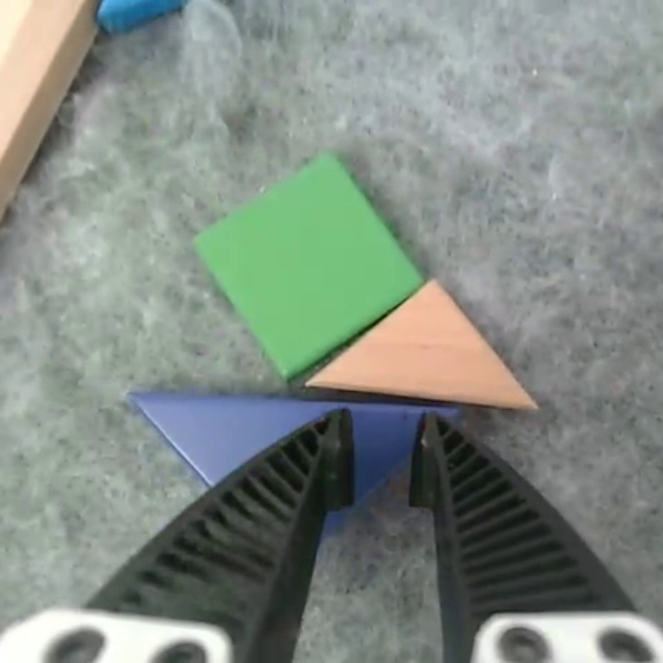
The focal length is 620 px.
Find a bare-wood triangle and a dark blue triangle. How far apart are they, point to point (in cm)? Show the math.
Bare-wood triangle: at (421, 357), depth ≈ 13.0 cm
Dark blue triangle: at (242, 433), depth ≈ 12.7 cm
Gap in the image plane ≈ 4.0 cm
Depth gap = 13.0 - 12.7 = 0.3 cm
Distance = √(gap in the image plane² + depth gap²) = √(4.0² + 0.3²) = 4.0 cm
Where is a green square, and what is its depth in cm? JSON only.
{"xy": [310, 261], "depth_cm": 13.1}
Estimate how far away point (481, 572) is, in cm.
8.7
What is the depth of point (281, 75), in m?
0.14
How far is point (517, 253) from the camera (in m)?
0.14
